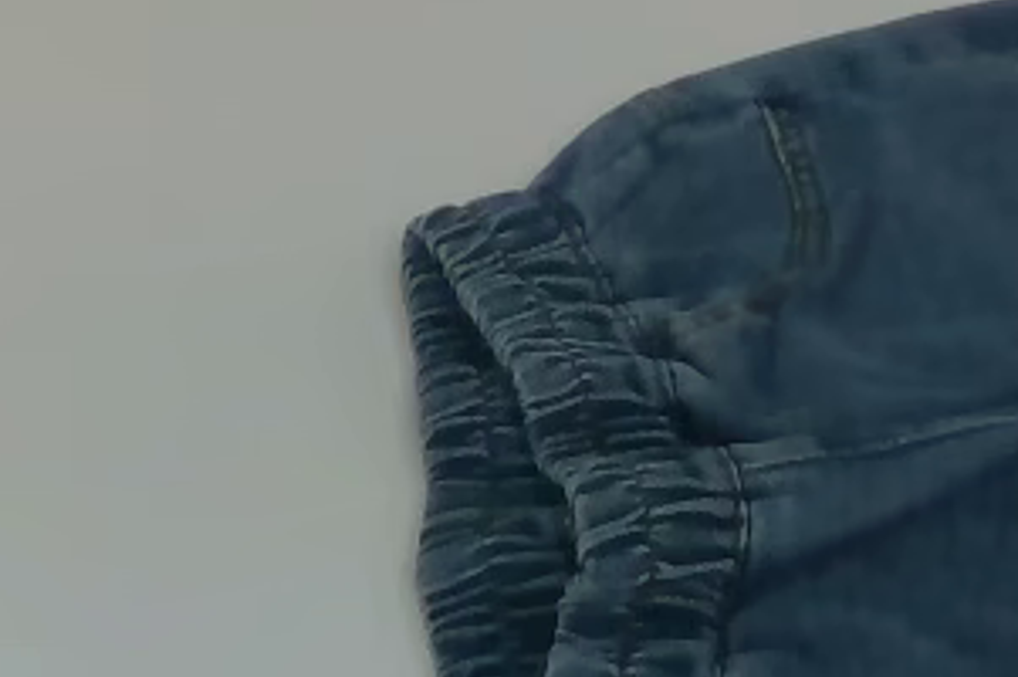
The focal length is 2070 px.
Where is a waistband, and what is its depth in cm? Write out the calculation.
Pixel: (586, 624)
Endpoints: (420, 576), (741, 559)
Size in the image = √((741 - 420)² + (576 - 559)²) = 321 px
True size ≈ 8.4 cm
Depth = focal length × true size / size in the image = 2070 × 8.4 / 321 = 54.2 cm
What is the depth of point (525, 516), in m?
0.55
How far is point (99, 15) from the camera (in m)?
0.70
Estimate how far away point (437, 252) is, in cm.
61.5
